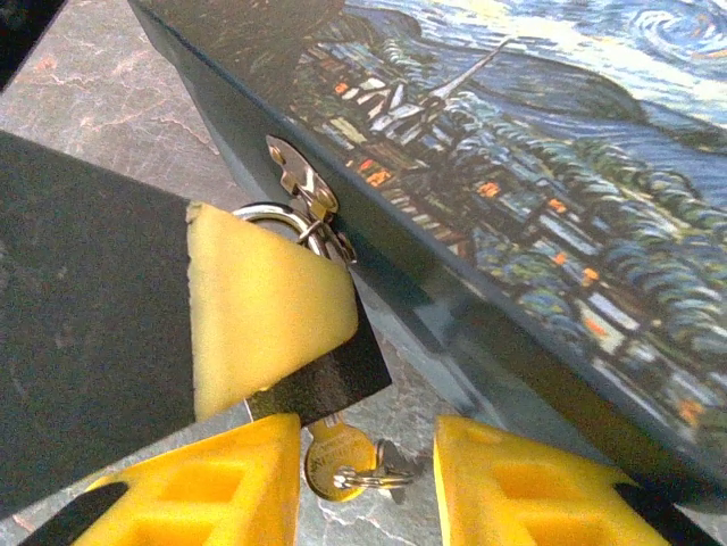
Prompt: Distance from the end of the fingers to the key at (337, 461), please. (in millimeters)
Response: The gap is 14 mm.

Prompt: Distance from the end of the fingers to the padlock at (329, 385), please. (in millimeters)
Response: The gap is 14 mm.

